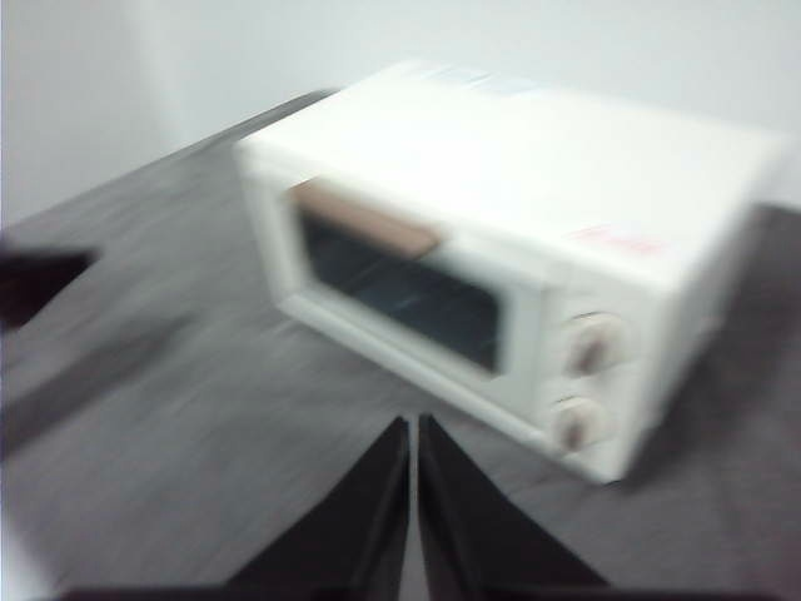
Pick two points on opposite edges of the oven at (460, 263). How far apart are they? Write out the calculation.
True size ~ 28.5 cm
Opposite edges: (402, 375), (551, 90)
Size in the image = sqrt((551 - 402)**2 + (375 - 90)**2) = 322 px
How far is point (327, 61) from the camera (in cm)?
104.2
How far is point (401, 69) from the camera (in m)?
0.570
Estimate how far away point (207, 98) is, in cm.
137.3
